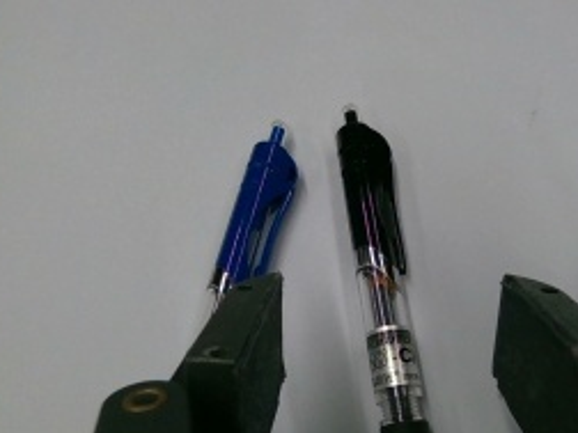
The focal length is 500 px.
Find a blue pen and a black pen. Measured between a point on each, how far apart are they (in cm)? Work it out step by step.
Blue pen: at (269, 182), depth ≈ 14.7 cm
Black pen: at (363, 147), depth ≈ 15.1 cm
Gap in the image plane ≈ 3.0 cm
Depth gap = 15.1 − 14.7 = 0.4 cm
Straight-line distance = √(gap in the image plane² + depth gap²) = √(3.0² + 0.4²) = 3.0 cm
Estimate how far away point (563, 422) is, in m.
0.076
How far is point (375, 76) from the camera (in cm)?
17.4
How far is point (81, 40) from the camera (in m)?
0.186
